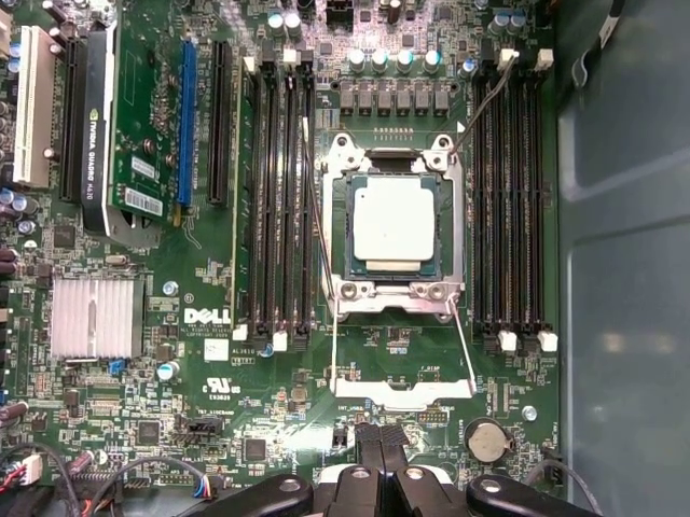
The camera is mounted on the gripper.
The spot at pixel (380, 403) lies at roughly 22 centimetres from the camera.
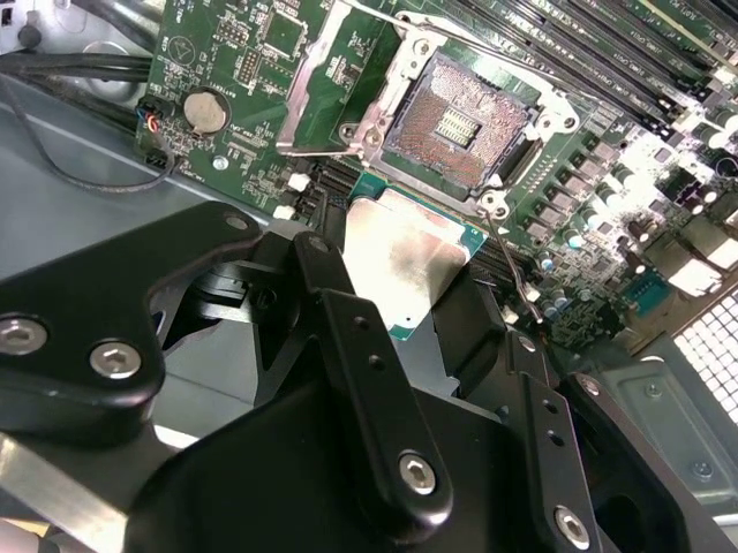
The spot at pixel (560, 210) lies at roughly 25 centimetres from the camera.
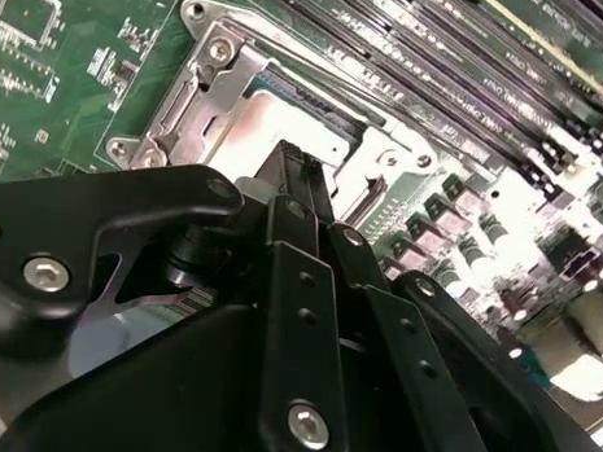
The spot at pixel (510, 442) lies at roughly 10 centimetres from the camera.
